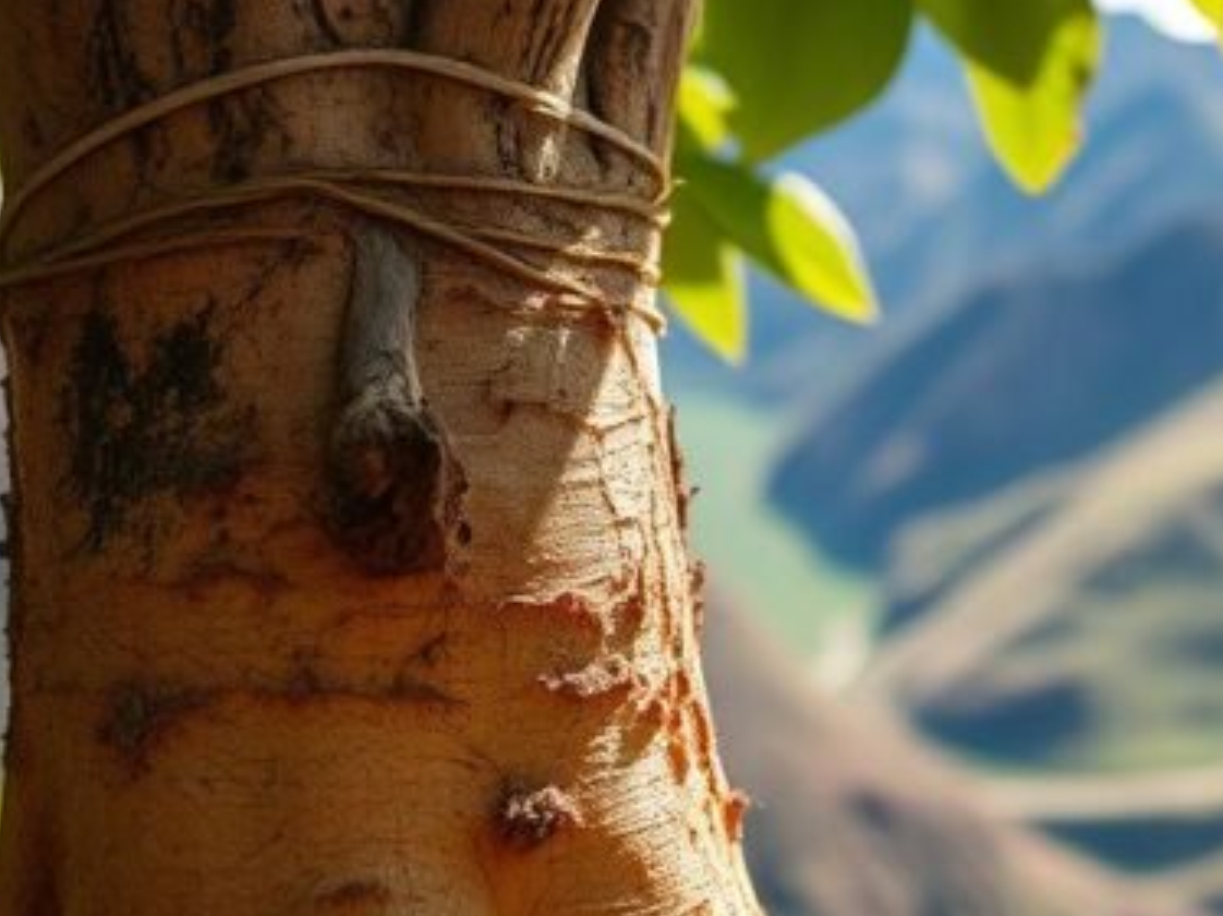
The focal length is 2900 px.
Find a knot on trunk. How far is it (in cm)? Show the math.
Location: (390, 426)
Endpoints: (377, 227), (400, 570)
Span in pixels = sqrt((400 - 377)^2 + (570 - 227)^2) = 344 px
Real span ≈ 8.6 cm
Depth = focal length * real span / span in pixels = 2900 * 8.6 / 344 = 72.5 cm
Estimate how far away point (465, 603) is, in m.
0.746
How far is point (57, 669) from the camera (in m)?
0.766
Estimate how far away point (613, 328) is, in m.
0.788
